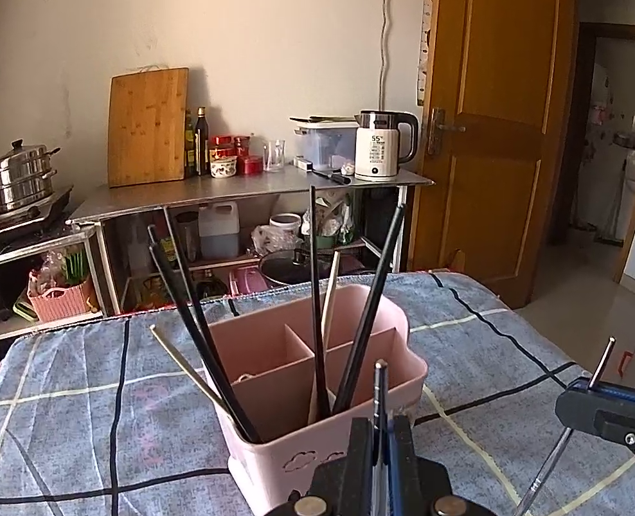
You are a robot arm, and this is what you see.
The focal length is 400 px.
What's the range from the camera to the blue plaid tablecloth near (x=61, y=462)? 287 mm.
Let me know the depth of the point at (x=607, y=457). 273 mm.
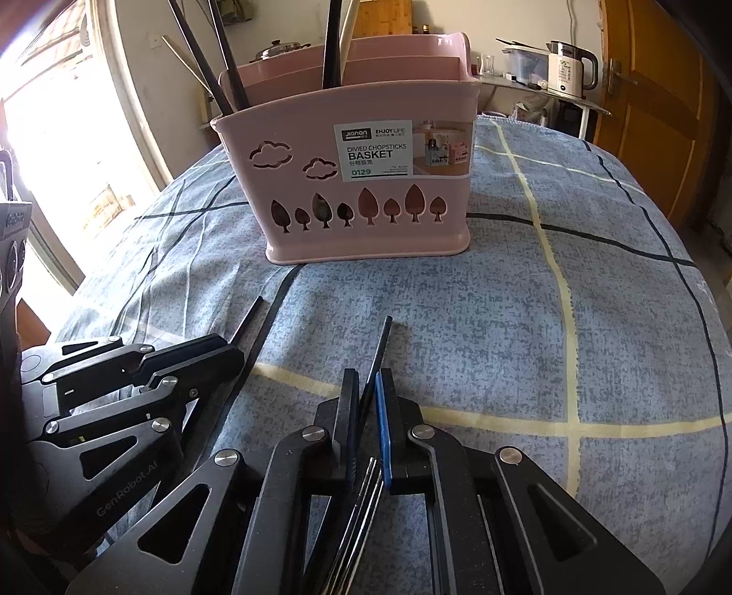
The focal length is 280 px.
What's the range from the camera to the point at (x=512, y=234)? 175 mm.
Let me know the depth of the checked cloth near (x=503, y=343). 126 mm.
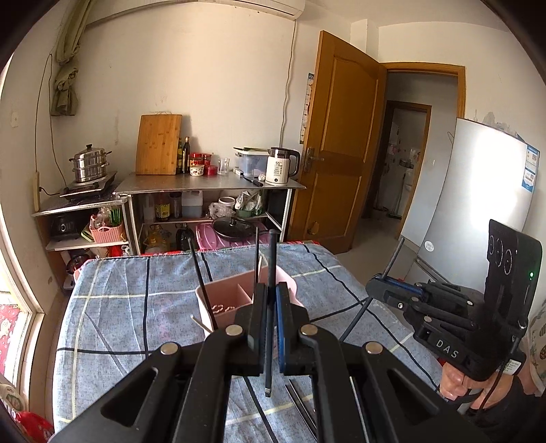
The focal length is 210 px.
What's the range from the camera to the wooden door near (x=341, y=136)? 1405 mm.
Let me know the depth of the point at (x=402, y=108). 2205 mm.
